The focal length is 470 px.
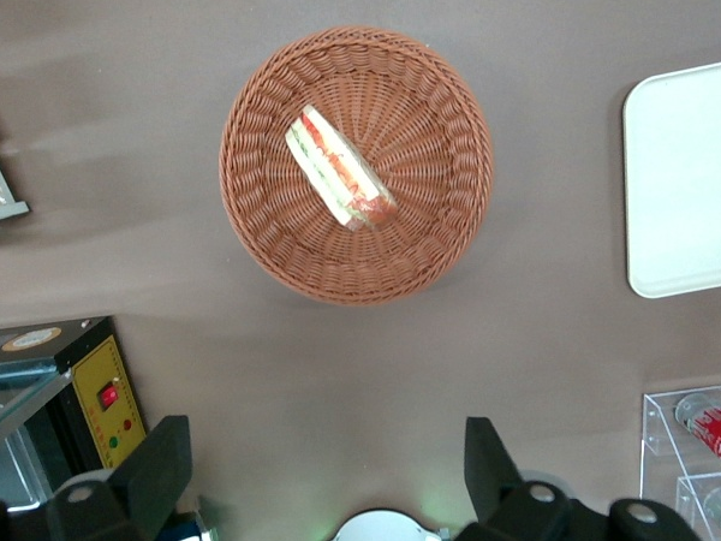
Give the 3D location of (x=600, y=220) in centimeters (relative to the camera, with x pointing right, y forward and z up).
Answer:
(29.4, 56.5, 6.1)

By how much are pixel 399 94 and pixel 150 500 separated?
1.574 ft

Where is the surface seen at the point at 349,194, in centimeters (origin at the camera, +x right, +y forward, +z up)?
(-1.0, 43.9, 7.2)

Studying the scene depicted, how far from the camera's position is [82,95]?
0.535 metres

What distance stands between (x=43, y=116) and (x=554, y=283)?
64.6cm

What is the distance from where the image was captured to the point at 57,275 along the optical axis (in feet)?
1.967

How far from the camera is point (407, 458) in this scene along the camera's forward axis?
2.203ft

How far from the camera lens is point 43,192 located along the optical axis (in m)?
0.568

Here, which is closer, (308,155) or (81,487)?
(81,487)

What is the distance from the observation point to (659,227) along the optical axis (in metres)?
0.564

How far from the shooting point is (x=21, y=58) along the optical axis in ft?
1.722

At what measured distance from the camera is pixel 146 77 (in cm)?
52.8

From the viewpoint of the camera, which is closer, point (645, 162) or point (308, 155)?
point (308, 155)

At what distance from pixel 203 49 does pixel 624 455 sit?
771 mm

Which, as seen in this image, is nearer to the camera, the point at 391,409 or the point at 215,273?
the point at 215,273

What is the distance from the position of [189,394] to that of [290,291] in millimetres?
213

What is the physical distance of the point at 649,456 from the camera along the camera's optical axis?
26.08 inches

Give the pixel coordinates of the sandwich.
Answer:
[340,171]
